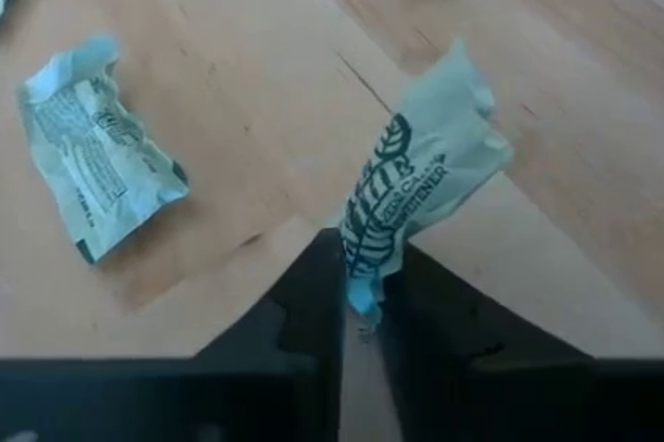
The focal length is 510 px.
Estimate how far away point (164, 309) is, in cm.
10.7
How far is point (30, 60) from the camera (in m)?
0.145
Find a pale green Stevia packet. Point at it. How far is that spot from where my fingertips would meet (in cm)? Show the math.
Where the fingertips would meet: pixel (360, 252), depth: about 11.0 cm
Pale green Stevia packet: pixel (114, 176), depth: about 11.6 cm
Ahead = object depth - fingertip depth = 11.6 - 11.0 = 0.6 cm
Right of the fingertips: about -5.5 cm
Down from the fingertips: about -1.6 cm
Total distance = sqrt(ahead^2 + right^2 + down^2) = sqrt(0.6^2 + (-5.5)^2 + (-1.6)^2) = 5.8 cm
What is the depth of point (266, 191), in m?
0.120
